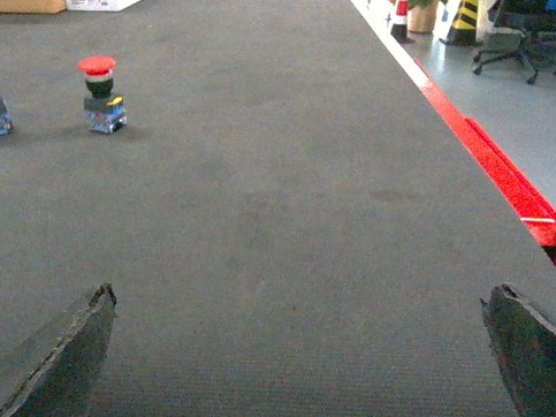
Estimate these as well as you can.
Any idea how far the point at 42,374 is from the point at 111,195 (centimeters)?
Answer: My estimate is 36.0 cm.
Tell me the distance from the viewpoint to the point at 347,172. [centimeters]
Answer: About 46.4 cm.
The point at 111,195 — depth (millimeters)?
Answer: Maybe 411 mm.
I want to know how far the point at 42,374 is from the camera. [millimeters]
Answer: Depth: 72 mm.
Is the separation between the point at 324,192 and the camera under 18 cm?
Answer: Nope.
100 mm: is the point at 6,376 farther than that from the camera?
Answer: Nope.
